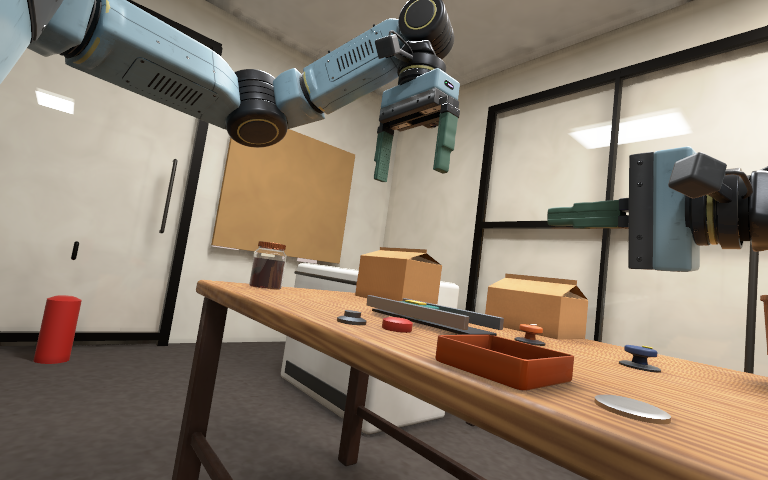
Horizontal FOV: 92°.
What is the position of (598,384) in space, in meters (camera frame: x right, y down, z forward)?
(0.282, 0.190, 0.490)

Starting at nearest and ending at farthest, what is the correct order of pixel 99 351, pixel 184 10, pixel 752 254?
1. pixel 752 254
2. pixel 99 351
3. pixel 184 10

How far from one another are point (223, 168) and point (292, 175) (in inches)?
26.22

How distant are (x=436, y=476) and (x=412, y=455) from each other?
0.189 meters

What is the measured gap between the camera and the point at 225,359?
300.7 centimetres

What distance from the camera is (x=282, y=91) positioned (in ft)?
1.900

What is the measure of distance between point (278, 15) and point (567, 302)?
12.033ft

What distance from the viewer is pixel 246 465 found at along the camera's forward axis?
1534 mm

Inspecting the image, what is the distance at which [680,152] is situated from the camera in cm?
33.2

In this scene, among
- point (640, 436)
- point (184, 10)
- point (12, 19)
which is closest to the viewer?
point (12, 19)

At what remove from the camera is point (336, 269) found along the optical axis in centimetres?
241.5

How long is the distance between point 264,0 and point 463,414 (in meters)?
3.865

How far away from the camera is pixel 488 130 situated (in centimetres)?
373.1

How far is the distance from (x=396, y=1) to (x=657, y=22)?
202.2 cm

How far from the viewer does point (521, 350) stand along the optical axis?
539 mm

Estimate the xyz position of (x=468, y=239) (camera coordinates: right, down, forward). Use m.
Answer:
(0.870, -0.005, 3.835)

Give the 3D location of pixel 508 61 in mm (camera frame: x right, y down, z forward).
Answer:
(1235, -1771, 3693)

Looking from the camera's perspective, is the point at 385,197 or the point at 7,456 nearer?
the point at 7,456

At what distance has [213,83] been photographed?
509 mm

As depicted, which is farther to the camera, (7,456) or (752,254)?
(752,254)

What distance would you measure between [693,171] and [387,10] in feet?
11.560

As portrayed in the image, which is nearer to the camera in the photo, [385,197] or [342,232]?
[342,232]

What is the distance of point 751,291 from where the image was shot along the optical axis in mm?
1641
